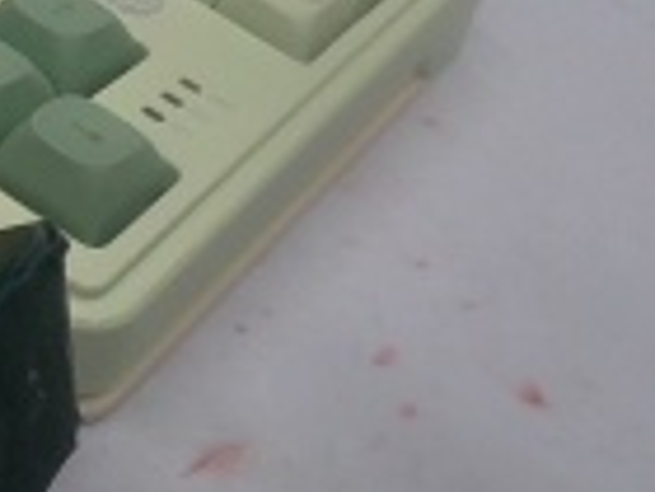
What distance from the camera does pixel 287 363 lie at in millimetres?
163

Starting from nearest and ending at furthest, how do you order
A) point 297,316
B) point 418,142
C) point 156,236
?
point 156,236
point 297,316
point 418,142

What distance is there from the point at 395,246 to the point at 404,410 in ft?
0.124

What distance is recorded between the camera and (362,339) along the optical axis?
0.172 m

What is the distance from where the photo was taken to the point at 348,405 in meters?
0.161

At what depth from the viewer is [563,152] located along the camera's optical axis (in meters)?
0.238

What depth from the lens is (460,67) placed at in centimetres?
24.7

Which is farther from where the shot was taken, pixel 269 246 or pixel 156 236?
pixel 269 246

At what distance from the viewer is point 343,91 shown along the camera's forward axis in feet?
0.578

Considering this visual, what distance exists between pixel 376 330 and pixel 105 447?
54 mm

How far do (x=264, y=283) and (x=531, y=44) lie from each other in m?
0.131

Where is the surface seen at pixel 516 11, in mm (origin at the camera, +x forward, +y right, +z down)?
(280, 53, -65)

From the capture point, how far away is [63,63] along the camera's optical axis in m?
0.150

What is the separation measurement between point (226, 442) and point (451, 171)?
91 mm

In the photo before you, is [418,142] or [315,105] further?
[418,142]

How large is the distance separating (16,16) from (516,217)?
4.29 inches

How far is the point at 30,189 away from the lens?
0.135m

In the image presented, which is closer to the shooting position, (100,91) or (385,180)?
(100,91)

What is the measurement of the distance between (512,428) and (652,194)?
0.309 feet

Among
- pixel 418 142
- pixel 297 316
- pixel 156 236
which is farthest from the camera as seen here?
pixel 418 142

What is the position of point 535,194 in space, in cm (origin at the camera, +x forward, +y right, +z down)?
(22.2, 4.6, -1.1)

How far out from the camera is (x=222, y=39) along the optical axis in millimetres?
171

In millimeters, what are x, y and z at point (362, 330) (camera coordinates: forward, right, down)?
(174, 6, 14)
